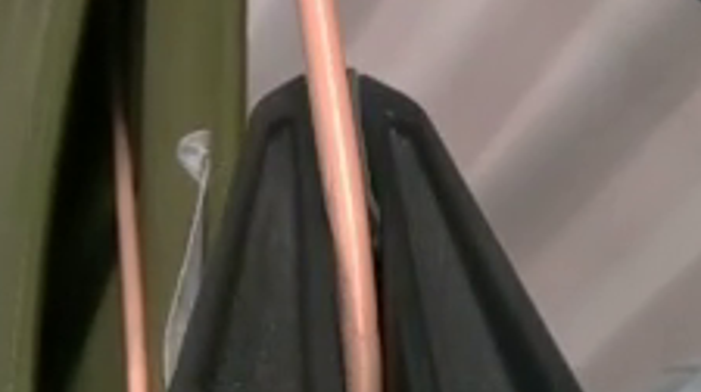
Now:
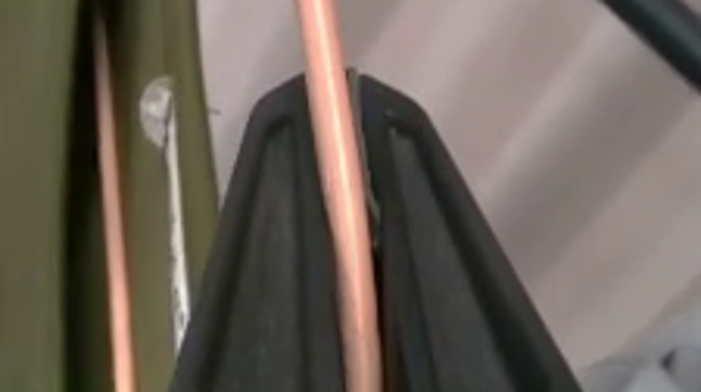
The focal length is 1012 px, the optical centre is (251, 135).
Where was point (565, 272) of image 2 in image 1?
[579, 229]
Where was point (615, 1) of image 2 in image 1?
out of view
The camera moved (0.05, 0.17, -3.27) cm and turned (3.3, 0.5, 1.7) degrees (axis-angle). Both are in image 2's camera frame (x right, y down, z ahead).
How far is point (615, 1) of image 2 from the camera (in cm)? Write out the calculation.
Same point in image 1: out of view, so can't triangulate
Estimated depth ≈ 45.4 cm
